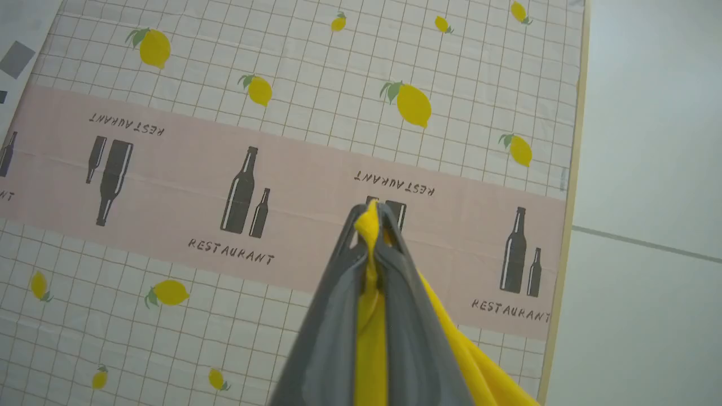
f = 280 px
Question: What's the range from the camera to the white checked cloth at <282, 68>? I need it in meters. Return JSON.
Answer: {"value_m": 0.606}

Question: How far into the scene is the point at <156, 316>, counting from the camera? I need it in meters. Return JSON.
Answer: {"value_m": 0.543}

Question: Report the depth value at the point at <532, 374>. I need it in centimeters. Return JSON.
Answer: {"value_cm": 53.2}

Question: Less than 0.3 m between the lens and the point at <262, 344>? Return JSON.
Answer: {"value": false}

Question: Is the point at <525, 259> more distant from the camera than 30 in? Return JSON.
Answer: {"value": false}

